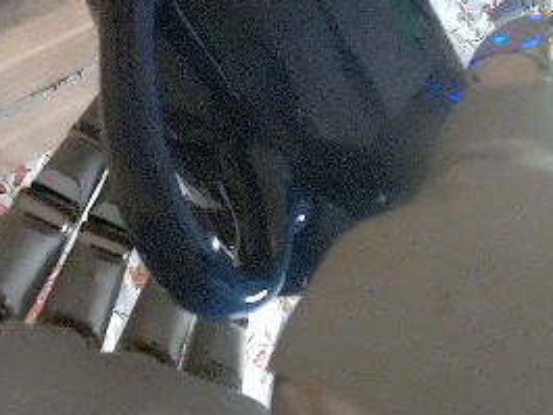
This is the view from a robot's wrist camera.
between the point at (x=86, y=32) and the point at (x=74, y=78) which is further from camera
point at (x=74, y=78)
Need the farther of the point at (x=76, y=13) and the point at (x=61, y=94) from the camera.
point at (x=61, y=94)
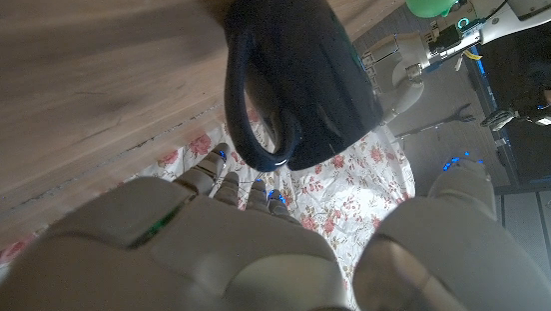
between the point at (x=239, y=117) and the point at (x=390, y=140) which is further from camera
point at (x=390, y=140)
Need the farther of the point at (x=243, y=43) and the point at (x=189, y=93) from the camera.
point at (x=189, y=93)
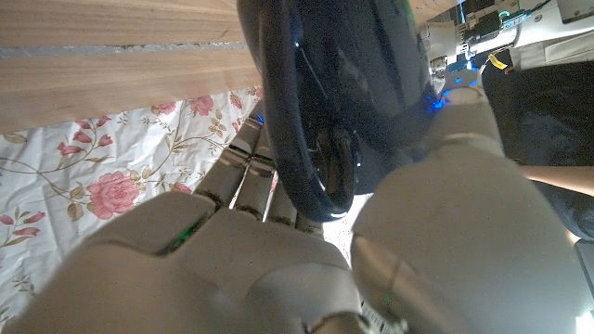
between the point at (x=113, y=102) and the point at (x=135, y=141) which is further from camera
point at (x=135, y=141)
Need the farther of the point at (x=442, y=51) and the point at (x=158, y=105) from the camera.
point at (x=158, y=105)
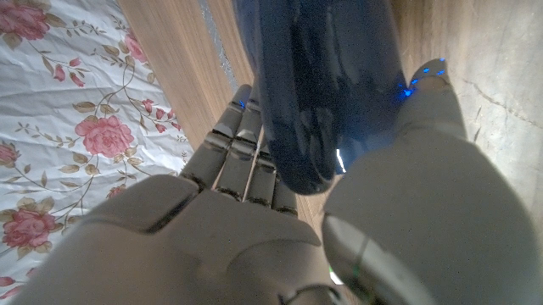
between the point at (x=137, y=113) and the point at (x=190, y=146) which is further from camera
point at (x=190, y=146)
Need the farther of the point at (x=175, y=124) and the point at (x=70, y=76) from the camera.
point at (x=175, y=124)
